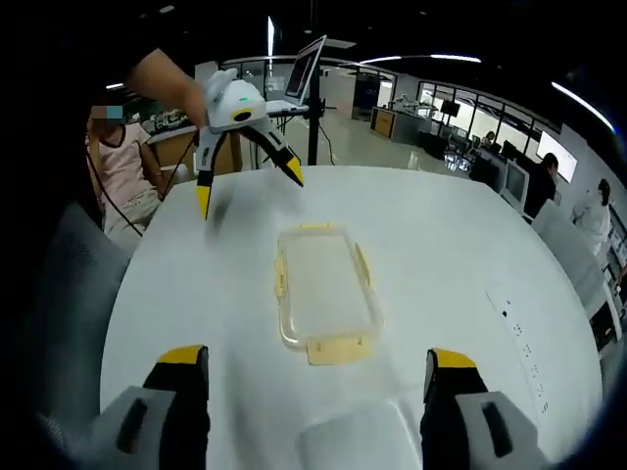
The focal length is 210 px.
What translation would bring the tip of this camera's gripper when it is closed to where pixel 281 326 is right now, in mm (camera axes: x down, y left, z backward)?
(24, 47, -80)

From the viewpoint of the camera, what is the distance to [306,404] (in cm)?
15.0

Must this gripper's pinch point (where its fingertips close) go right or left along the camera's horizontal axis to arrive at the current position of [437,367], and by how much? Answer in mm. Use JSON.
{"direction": "right", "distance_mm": 49}

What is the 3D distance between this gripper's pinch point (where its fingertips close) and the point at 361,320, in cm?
10.0

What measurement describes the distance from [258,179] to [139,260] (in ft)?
1.031

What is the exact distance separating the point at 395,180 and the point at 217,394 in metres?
0.575

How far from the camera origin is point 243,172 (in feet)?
1.572

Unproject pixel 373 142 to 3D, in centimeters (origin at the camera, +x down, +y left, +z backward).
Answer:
(-228.9, -122.3, -377.8)

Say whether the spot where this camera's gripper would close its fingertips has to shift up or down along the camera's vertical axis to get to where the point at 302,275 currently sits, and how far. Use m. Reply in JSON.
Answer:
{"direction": "up", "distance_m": 0.025}

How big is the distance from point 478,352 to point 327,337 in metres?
0.203

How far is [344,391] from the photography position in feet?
0.528

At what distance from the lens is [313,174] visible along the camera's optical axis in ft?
1.579

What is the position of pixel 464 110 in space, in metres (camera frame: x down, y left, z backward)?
(-3.701, -3.905, -3.341)

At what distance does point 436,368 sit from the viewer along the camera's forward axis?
0.076 meters

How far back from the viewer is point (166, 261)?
256 millimetres

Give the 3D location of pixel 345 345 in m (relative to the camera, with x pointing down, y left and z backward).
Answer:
(0.096, -0.031, -0.195)

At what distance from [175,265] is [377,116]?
552.9 centimetres

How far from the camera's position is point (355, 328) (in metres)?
0.210

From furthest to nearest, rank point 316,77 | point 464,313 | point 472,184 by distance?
point 472,184 → point 316,77 → point 464,313

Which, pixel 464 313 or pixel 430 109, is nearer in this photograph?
pixel 464 313

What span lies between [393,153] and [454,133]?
2220 millimetres

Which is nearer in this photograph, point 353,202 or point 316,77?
point 353,202

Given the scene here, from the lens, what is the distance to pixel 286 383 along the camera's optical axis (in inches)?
6.46

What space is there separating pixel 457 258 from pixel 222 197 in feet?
1.534

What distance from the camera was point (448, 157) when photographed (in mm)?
3718

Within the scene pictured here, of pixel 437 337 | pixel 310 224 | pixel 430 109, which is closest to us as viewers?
pixel 437 337

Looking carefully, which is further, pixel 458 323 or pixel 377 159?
pixel 377 159
